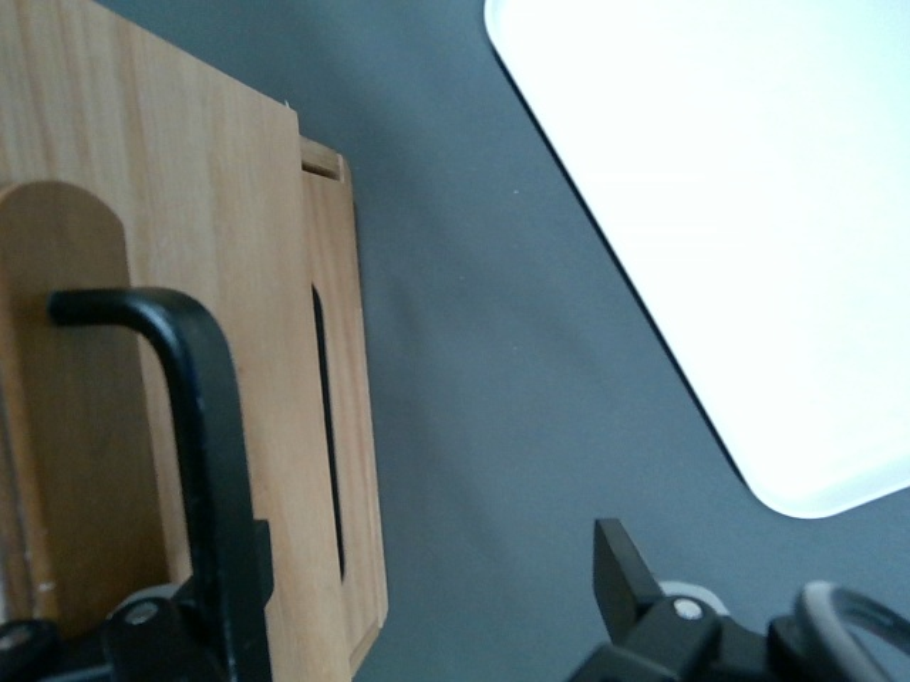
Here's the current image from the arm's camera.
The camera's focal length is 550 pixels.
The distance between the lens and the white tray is 12.5 in.
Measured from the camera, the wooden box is 5.4 in away.
